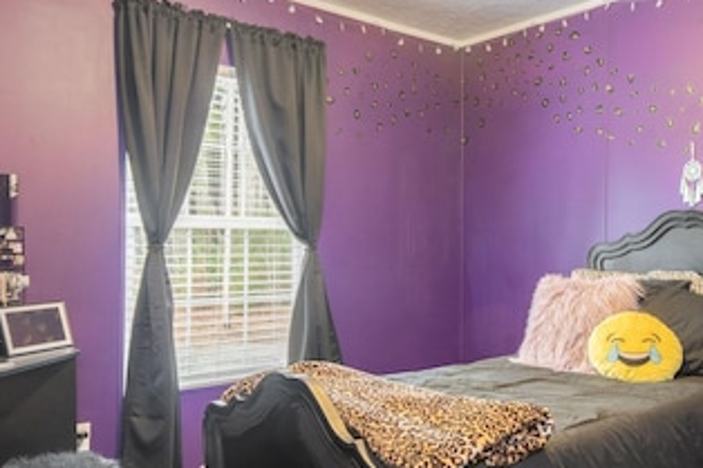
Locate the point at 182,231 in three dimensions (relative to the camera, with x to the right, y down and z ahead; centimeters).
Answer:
(-80, -1, 361)

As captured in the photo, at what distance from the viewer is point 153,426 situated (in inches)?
132

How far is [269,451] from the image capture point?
6.95 ft

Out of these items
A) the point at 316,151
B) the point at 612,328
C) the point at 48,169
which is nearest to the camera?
the point at 612,328

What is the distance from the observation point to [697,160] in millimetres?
3128

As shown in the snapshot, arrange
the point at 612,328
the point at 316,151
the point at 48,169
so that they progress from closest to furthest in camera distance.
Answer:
the point at 612,328, the point at 48,169, the point at 316,151

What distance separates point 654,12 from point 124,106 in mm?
2609

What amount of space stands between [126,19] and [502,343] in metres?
2.69

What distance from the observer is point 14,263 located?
3.09 meters

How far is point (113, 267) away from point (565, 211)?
2327 mm

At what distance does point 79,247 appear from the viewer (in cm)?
328

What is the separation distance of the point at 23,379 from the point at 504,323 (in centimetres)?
253

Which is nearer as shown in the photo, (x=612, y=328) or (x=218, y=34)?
(x=612, y=328)

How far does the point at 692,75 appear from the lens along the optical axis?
10.3ft

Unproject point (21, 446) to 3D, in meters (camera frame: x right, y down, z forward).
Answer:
(-1.22, 0.81, 2.92)

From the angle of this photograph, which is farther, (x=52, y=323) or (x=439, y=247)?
(x=439, y=247)

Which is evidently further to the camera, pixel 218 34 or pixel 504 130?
pixel 504 130

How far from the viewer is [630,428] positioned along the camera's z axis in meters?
2.03

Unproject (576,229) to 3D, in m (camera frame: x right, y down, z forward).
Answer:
(1.27, -0.03, 3.75)

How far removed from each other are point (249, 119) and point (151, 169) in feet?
1.88

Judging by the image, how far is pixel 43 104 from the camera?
10.5ft

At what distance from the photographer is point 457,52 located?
454 cm

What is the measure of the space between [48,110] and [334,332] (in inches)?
67.7
